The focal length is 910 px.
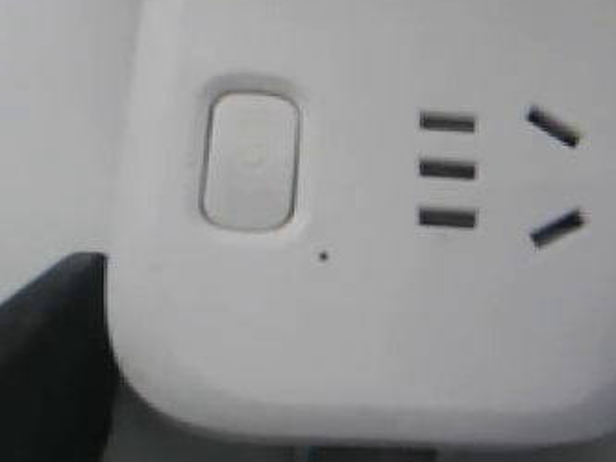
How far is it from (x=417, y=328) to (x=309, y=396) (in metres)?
0.015

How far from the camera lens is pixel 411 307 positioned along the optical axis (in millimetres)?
111

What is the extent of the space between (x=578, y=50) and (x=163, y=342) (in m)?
0.066

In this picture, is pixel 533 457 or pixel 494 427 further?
pixel 533 457

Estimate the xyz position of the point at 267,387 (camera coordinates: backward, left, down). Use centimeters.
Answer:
(-10.8, 0.4, 1.8)

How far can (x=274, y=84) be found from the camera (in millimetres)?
116

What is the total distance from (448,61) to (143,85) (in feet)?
0.131

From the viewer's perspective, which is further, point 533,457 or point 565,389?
point 533,457

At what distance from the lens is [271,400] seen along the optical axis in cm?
10.8

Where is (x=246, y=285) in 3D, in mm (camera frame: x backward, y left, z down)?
(-111, 7, 6)

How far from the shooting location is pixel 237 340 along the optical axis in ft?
0.359

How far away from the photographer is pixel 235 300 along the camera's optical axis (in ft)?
0.362

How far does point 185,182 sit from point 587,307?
0.052 m

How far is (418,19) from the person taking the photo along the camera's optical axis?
0.119 meters

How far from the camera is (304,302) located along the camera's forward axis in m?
0.111

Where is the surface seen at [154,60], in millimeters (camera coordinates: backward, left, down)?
(-117, 20, -22)

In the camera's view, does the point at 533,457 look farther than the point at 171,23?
Yes

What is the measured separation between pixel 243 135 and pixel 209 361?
2.7 centimetres

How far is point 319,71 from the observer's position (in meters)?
0.117

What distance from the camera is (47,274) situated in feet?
0.373
